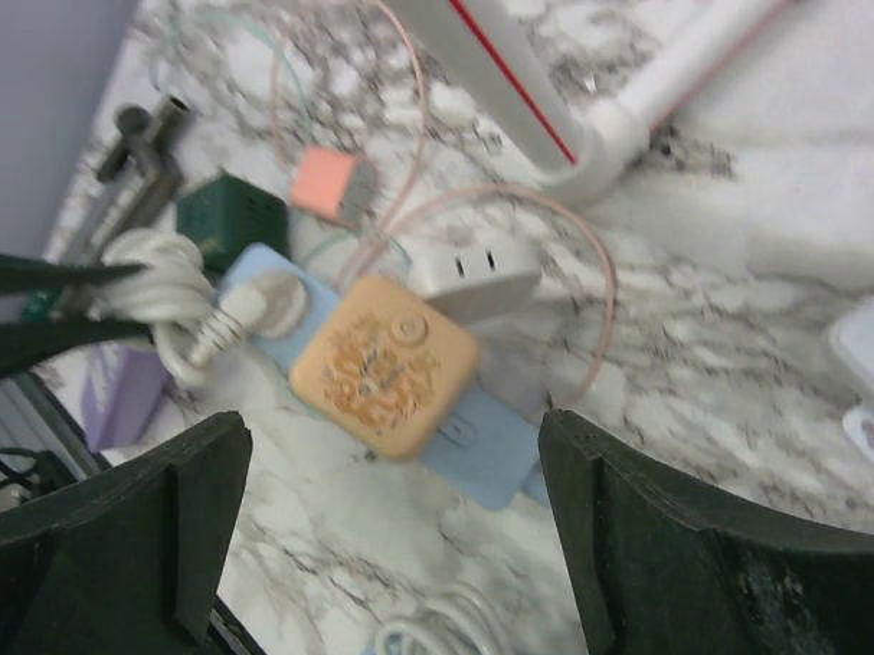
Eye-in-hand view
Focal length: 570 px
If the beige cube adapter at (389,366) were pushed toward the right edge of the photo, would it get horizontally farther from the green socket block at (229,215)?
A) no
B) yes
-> B)
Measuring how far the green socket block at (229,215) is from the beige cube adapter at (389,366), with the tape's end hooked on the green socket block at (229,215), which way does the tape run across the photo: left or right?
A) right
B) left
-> A)
